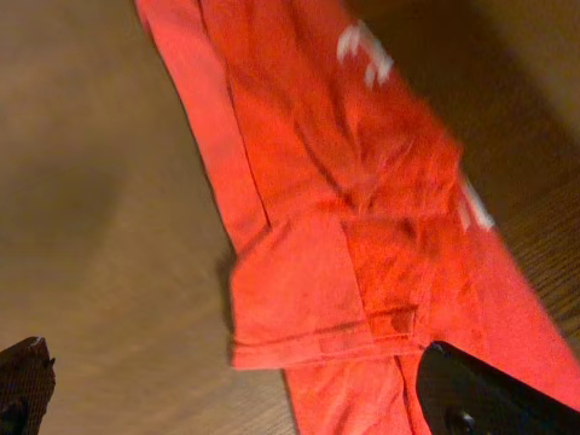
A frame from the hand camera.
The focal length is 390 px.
**Question:** The fabric at column 376, row 272 right of the gripper? Format: JSON
**Answer:** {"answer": true}

